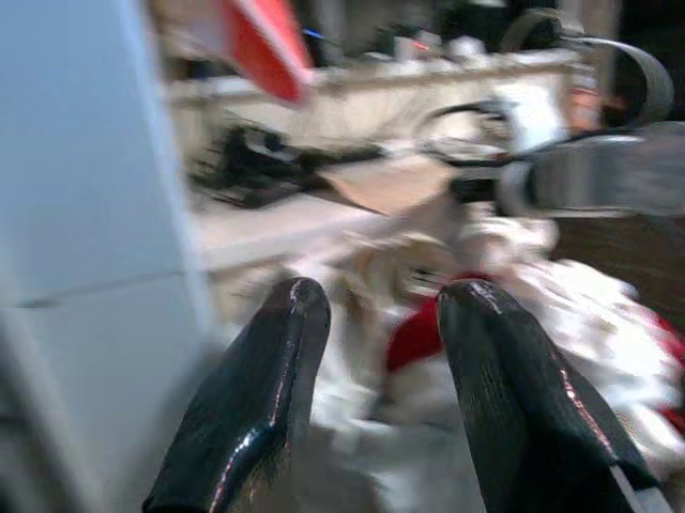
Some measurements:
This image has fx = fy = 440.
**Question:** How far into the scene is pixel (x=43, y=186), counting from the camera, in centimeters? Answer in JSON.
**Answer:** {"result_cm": 31.1}

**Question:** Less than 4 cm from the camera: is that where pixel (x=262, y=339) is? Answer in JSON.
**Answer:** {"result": false}

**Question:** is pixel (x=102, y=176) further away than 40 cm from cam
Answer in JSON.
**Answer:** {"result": false}

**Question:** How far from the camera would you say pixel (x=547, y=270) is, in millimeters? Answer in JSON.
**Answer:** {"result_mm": 392}

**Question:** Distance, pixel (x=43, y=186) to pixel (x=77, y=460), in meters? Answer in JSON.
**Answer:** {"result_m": 0.240}

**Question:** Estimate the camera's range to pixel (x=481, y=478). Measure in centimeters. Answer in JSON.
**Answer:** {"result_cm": 7.6}

